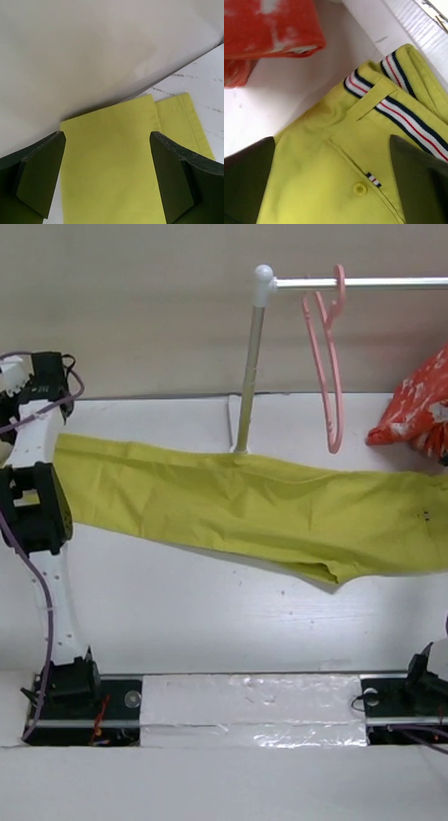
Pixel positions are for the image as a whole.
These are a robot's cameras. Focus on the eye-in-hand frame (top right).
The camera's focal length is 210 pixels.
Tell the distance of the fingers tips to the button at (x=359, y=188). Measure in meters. The separation between the fingertips and the button at (x=359, y=188) measures 0.108 meters.
